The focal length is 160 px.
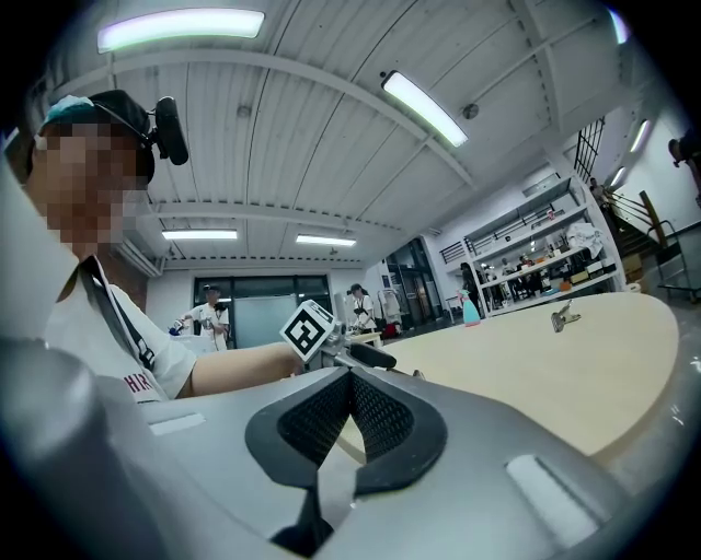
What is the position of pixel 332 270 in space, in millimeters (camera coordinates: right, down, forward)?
(-512, -191, 4396)

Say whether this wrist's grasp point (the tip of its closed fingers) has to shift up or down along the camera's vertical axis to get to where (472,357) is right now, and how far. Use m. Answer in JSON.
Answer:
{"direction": "down", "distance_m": 0.142}

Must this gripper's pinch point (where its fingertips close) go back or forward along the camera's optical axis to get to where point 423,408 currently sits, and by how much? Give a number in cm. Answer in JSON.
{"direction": "back", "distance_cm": 4.9}

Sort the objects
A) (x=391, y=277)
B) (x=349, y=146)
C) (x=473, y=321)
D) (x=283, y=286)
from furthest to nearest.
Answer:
(x=391, y=277), (x=283, y=286), (x=349, y=146), (x=473, y=321)

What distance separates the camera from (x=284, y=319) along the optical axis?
12.039 ft

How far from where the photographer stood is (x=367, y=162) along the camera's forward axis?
1859 mm

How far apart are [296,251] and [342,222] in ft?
4.469

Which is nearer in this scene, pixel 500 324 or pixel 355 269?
pixel 500 324

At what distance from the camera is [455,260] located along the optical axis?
4.774 m

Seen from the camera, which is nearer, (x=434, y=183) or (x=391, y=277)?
(x=434, y=183)

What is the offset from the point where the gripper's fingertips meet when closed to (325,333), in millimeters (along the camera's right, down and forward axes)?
(-32, 31, 135)

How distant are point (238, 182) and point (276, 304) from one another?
9.071 ft

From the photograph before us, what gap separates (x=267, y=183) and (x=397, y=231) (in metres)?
2.702

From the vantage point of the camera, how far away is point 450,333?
2.394ft

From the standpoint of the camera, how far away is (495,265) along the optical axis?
232.1cm

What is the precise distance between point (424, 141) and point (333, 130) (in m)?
1.031

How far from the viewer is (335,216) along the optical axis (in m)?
2.784

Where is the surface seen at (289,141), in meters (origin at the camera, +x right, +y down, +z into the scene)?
(-0.657, -1.452, 1.405)

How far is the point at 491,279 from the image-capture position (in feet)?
6.556

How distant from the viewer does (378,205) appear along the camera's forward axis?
2694mm

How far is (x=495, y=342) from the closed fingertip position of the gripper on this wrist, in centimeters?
49.0

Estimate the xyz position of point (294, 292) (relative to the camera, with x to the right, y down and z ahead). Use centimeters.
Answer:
(-143.1, 36.9, 398.7)

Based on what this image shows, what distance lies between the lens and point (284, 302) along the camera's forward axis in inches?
149.62

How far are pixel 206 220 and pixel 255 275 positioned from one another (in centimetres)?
185.1

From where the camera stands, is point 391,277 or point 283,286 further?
point 391,277

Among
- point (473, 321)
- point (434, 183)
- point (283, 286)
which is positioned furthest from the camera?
point (283, 286)

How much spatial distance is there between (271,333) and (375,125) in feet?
13.476
